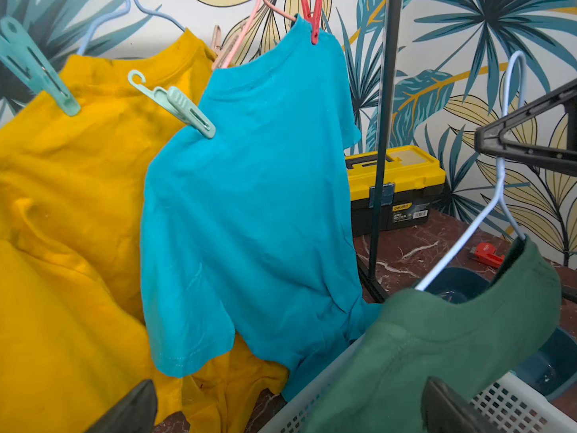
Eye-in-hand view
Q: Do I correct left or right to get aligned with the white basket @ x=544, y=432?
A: The answer is right.
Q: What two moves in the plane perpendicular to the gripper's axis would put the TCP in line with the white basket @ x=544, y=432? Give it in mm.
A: Shift 316 millimetres right and 262 millimetres down.
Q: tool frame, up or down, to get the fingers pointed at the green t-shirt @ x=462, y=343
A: Move down.
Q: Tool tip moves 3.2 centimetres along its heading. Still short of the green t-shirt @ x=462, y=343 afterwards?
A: yes
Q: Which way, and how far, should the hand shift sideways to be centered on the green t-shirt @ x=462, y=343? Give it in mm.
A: About 117 millimetres right.
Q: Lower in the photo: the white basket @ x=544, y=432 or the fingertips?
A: In the photo, the white basket @ x=544, y=432 appears lower than the fingertips.
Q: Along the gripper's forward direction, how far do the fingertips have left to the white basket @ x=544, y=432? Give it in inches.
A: Approx. 5.1 inches.
